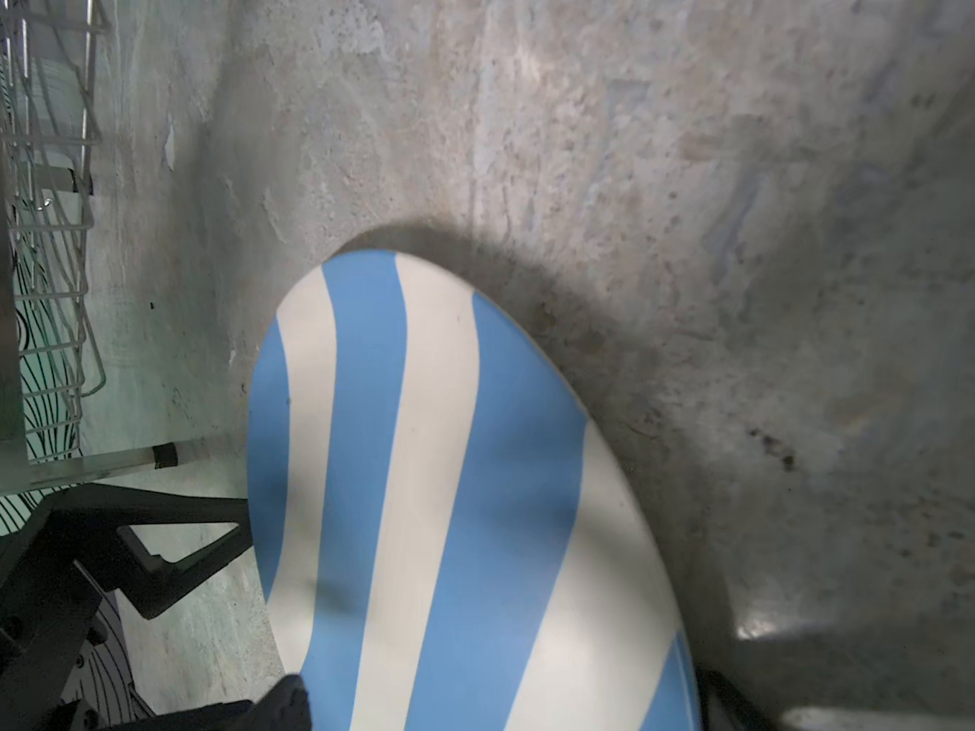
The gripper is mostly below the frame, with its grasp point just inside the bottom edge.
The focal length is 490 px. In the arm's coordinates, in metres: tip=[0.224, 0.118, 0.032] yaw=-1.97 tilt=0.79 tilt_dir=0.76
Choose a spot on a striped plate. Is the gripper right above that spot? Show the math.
Striped plate: pixel (475, 615)
Spot straight below the gripper: (546, 656)
Gap right in the image ≈ -0.023 m
Gap up in the image ≈ 0.000 m
Image right, in the arm's axes = (cos(yaw), sin(yaw)) = (cos(-1.97), sin(-1.97)) = (-0.389, -0.921)
Image up, in the arm's axes = (-sin(yaw), cos(yaw)) = (0.921, -0.389)
Move = gap right × image right + gap up × image up = -0.023 × (-0.389, -0.921) + 0.000 × (0.921, -0.389) = (0.009, 0.021) m
Target = tip + move = (0.224, 0.118) + (0.009, 0.021) = (0.233, 0.139) m
Distance to move = √(0.009² + 0.021²) = 0.023 m
Lined up (within 0.02 m)? 0.023 ≥ 0.02, so no
